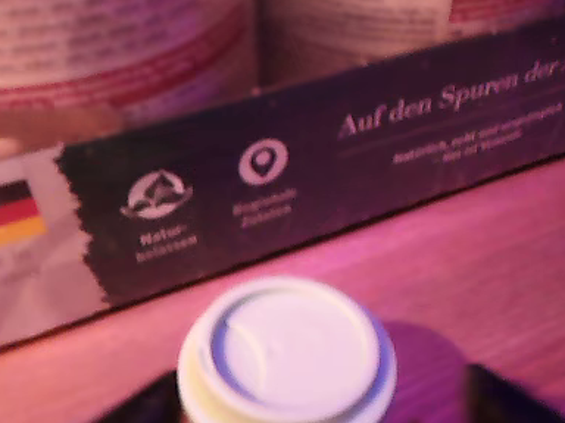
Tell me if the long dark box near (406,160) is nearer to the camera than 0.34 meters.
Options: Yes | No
Yes
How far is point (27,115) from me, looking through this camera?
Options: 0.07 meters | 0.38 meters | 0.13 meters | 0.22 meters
0.13 meters
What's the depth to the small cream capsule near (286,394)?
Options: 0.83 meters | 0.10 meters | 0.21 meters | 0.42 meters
0.10 meters
